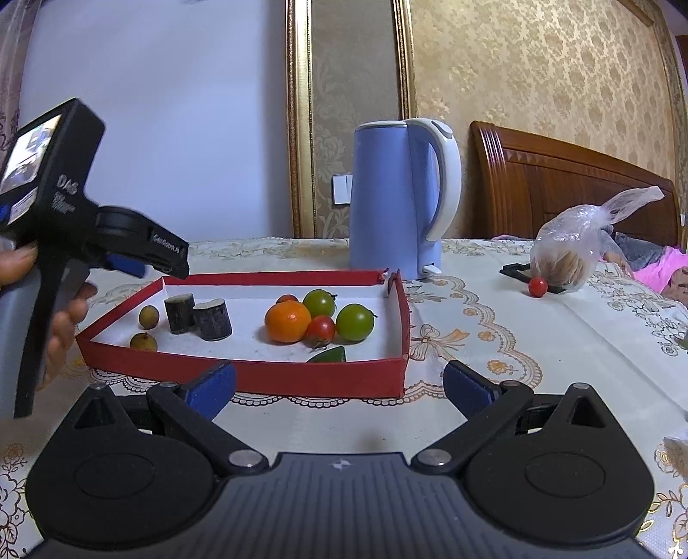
What distance is the blue kettle at (396, 201) from the camera at?
(1) 75.0 cm
(2) 42.4 cm
2
Estimate the distance between the camera and the red-walled tray at (275, 379).
(1) 5.6 cm
(2) 21.7 cm
(3) 42.9 cm
(4) 11.0 cm
2
Tell me the distance between the camera and the wooden headboard at (559, 184).
(1) 194.1 cm
(2) 51.3 cm
(3) 99.7 cm
3
